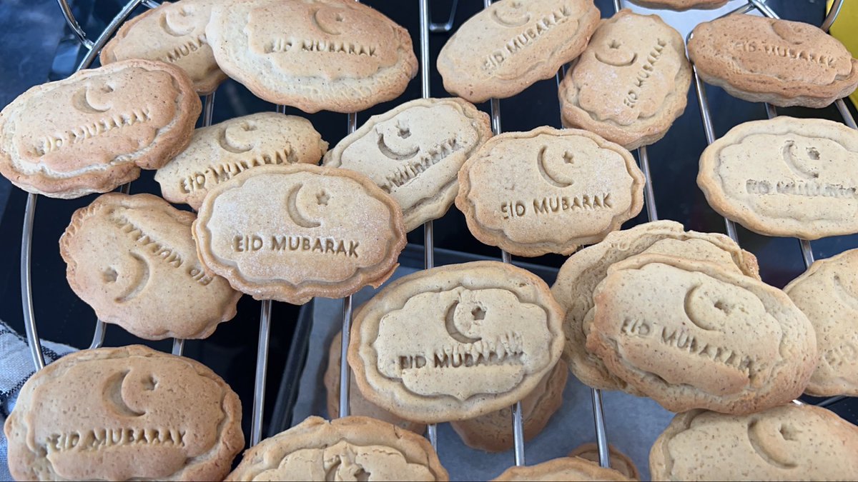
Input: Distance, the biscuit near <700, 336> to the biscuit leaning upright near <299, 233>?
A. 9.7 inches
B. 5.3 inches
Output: B. 5.3 inches
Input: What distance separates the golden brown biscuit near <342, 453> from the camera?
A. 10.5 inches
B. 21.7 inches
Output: A. 10.5 inches
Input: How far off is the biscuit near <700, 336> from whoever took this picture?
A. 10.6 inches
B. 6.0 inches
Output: A. 10.6 inches
